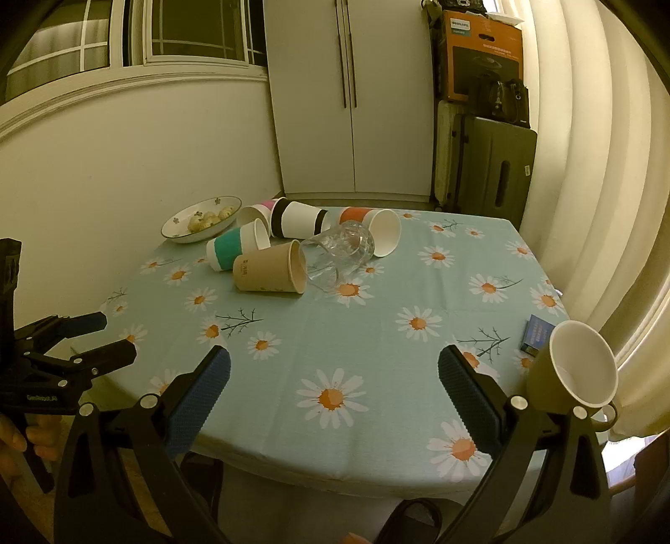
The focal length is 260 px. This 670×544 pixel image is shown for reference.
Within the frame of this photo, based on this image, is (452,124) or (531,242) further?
(452,124)

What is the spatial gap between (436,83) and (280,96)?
964mm

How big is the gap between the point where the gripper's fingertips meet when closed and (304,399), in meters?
0.126

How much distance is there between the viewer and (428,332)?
274mm

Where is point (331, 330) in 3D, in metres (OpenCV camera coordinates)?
(0.000, 0.060, 0.290)

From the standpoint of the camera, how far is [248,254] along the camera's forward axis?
0.331 metres

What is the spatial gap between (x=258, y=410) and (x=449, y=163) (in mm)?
1397

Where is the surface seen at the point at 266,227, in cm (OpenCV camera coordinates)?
(-11.3, -8.8, 42.8)

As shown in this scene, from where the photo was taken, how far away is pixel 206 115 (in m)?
0.875

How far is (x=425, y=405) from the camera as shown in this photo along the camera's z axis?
0.677ft

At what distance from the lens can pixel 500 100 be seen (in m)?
0.702

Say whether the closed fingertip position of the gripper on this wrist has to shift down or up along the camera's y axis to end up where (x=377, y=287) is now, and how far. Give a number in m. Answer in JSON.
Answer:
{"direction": "up", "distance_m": 0.025}

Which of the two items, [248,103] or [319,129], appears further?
[319,129]

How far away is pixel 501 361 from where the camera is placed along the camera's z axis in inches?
8.91

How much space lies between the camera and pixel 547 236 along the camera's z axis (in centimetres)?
82.2

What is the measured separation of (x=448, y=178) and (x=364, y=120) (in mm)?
613

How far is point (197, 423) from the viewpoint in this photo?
75mm

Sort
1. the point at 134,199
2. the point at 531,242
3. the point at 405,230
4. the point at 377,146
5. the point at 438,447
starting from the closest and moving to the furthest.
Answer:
the point at 438,447, the point at 405,230, the point at 134,199, the point at 531,242, the point at 377,146

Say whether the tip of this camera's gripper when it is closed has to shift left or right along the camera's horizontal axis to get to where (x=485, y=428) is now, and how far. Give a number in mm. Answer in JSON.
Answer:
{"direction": "right", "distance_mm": 50}

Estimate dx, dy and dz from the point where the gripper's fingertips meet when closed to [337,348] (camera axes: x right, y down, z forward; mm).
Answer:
(5, 39, 141)

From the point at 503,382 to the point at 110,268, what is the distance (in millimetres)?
938

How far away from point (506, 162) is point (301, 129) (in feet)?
3.978

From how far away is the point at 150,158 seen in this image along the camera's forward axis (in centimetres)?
65.6

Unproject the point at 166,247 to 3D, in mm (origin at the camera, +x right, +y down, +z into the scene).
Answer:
(-376, -71, 497)

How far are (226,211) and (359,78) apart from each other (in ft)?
4.192

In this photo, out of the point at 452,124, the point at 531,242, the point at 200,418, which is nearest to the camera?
the point at 200,418

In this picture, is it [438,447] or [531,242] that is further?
[531,242]
